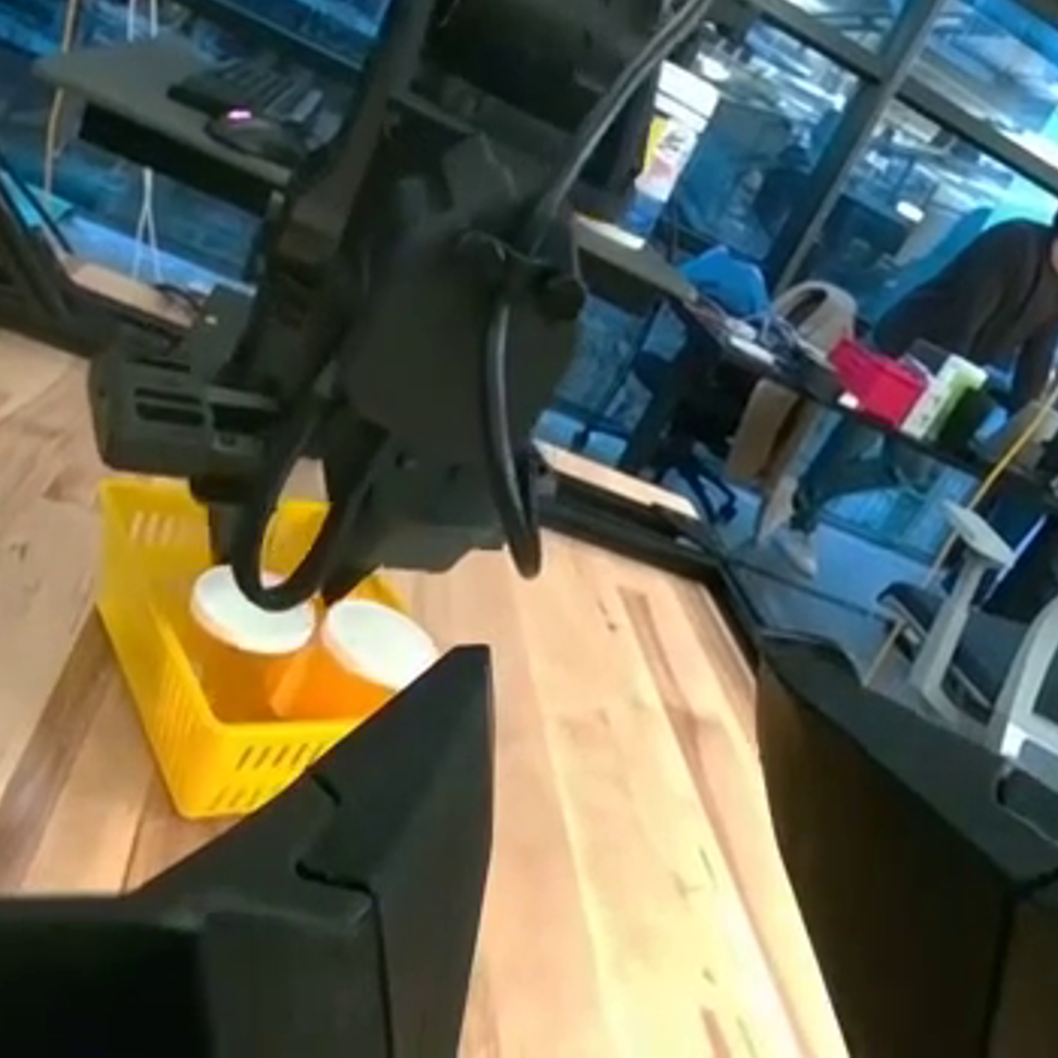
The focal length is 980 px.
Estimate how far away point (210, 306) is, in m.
0.719
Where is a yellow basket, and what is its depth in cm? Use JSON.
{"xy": [231, 754], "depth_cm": 33.0}
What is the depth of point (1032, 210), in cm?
356.8
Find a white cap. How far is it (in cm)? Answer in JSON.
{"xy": [264, 633], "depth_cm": 35.1}
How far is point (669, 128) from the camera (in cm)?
117.1
